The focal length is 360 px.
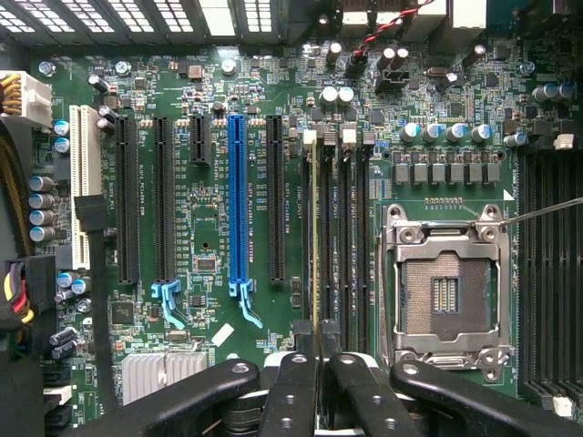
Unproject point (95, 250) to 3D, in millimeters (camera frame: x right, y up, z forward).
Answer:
(-101, -14, 185)

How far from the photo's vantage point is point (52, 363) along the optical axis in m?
0.198

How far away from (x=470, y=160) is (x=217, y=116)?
0.145 meters

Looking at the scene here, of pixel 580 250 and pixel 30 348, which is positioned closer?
pixel 30 348

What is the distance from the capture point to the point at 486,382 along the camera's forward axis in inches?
8.12

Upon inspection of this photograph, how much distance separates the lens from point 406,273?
0.657 feet

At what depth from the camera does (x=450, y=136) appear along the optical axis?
199mm

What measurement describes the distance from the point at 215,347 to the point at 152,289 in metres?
0.049

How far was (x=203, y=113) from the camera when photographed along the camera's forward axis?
200 millimetres

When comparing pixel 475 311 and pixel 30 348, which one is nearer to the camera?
pixel 30 348

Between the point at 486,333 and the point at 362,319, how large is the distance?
0.072 m

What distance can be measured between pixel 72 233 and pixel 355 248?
15.0 cm

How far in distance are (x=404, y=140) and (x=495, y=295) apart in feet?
0.336

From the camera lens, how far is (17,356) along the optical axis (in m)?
0.171

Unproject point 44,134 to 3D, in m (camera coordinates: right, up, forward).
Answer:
(-0.137, 0.049, 0.197)

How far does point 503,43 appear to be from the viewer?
20.4 cm

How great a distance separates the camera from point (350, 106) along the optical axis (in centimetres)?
20.1

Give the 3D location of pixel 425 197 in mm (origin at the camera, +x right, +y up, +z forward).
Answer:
(77, 15, 203)

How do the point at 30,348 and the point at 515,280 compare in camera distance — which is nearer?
the point at 30,348

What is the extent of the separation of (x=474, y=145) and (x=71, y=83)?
22.9 centimetres

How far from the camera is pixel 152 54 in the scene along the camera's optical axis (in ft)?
0.651
